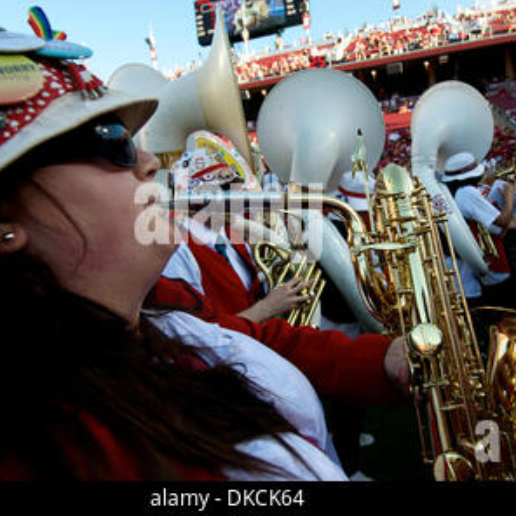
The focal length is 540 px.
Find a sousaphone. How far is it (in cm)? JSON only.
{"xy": [443, 140], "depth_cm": 298.0}
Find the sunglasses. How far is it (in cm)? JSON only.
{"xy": [89, 147], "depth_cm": 76.5}
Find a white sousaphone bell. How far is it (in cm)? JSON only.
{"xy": [321, 156], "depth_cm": 206.5}
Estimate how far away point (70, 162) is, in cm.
74.5
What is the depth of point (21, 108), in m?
0.716
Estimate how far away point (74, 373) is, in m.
0.712
